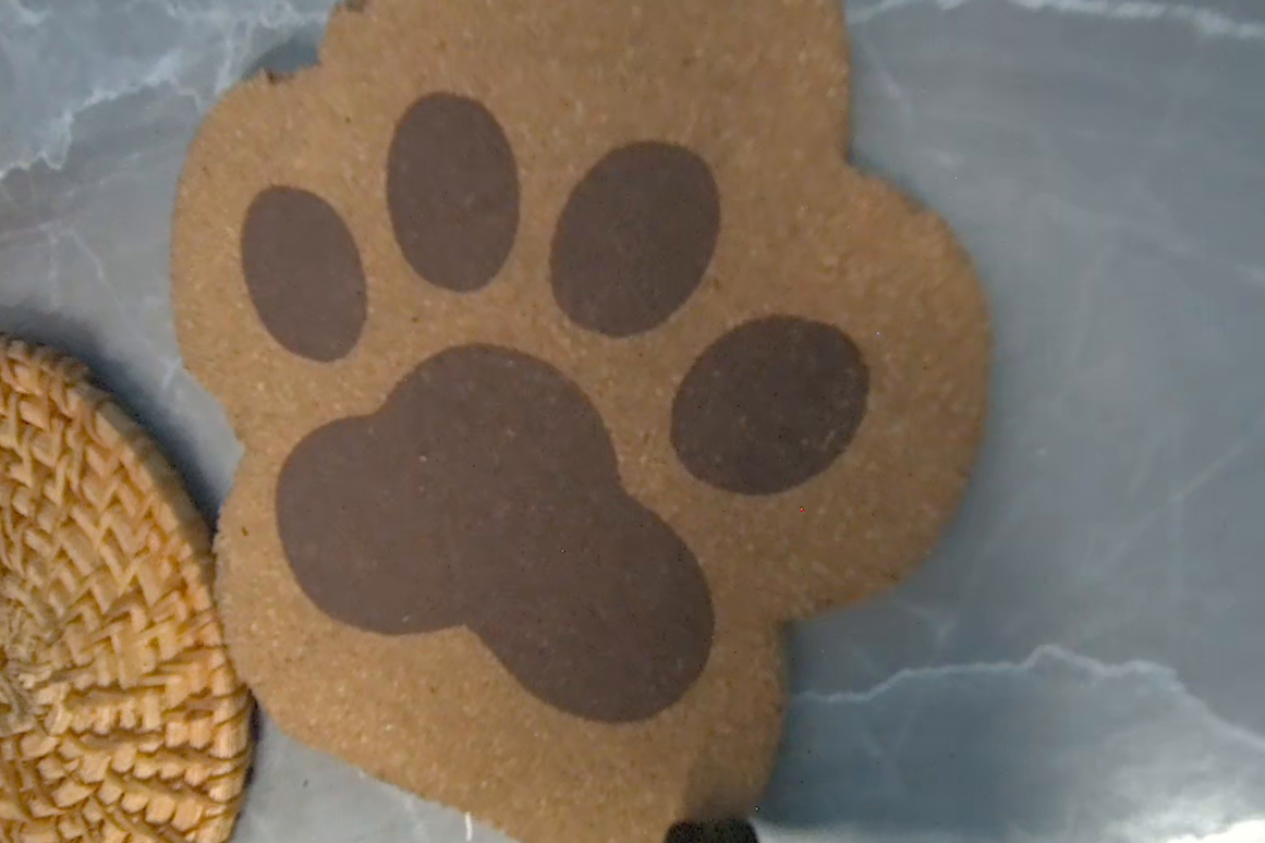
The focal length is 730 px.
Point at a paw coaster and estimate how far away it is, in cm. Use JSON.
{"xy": [573, 373], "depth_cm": 9.7}
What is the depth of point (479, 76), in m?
0.097
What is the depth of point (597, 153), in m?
0.094
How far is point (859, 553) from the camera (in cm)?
9.2
